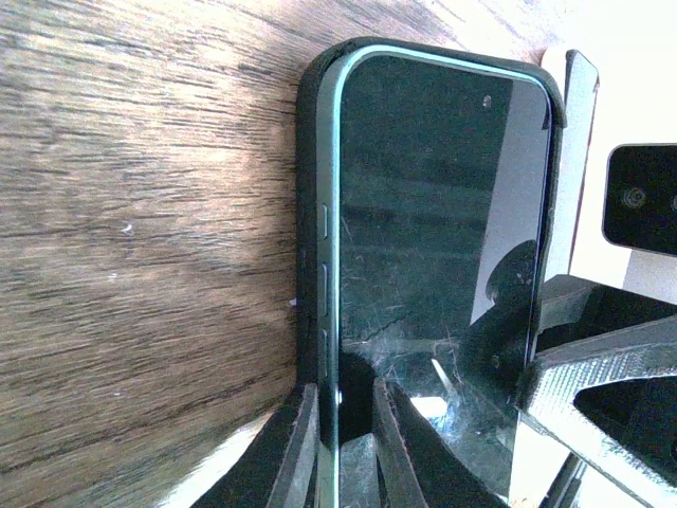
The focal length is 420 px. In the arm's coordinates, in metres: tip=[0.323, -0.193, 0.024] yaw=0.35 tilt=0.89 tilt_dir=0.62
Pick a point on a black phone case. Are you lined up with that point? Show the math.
Black phone case: pixel (307, 100)
Going straight down, the gripper lands at: (345, 408)
Gap right in the picture ≈ -0.001 m
Gap up in the picture ≈ 0.067 m
Picture right, in the arm's axes = (cos(yaw), sin(yaw)) = (cos(0.35), sin(0.35)) = (0.939, 0.343)
Picture up, in the arm's axes = (-sin(yaw), cos(yaw)) = (-0.343, 0.939)
Move = gap right · picture right + gap up · picture up = -0.001 · (0.939, 0.343) + 0.067 · (-0.343, 0.939) = (-0.024, 0.063) m
New position = tip + move = (0.323, -0.193) + (-0.024, 0.063) = (0.299, -0.130) m
Distance to move = √((-0.024)² + 0.063²) = 0.067 m
Lined up (within 0.02 m)? 0.067 ≥ 0.02, so no
